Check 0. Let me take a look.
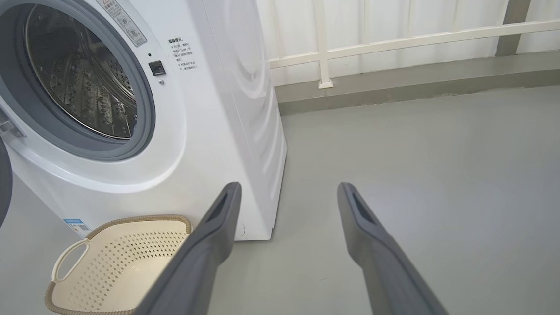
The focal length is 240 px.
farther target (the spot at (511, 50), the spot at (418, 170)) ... spot at (511, 50)
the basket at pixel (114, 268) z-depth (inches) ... 24.0
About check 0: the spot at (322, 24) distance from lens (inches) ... 40.7
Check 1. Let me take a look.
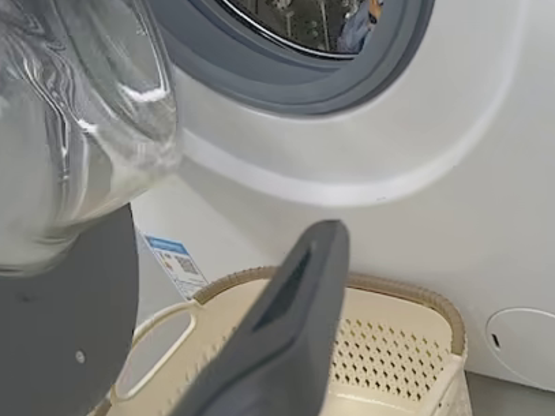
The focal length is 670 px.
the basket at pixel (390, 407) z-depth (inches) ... 25.2
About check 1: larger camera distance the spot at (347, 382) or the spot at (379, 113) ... spot at (347, 382)
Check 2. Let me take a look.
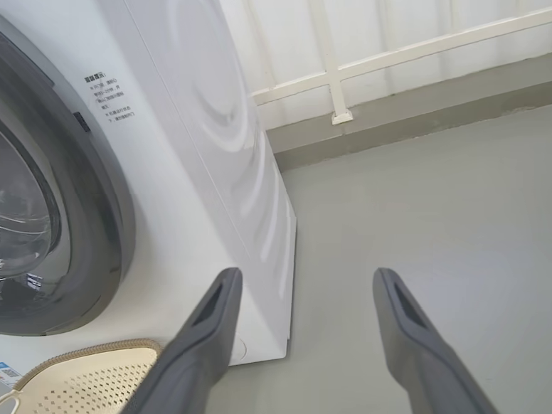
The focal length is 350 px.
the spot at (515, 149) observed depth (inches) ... 33.9
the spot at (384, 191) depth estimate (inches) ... 35.4
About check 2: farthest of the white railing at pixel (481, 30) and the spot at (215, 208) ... white railing at pixel (481, 30)
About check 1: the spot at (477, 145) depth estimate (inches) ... 16.6
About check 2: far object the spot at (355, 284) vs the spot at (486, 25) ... spot at (486, 25)
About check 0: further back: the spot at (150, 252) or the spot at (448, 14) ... spot at (448, 14)
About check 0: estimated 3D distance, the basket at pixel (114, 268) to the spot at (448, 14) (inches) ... 60.0
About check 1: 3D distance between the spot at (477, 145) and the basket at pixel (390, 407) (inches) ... 12.5
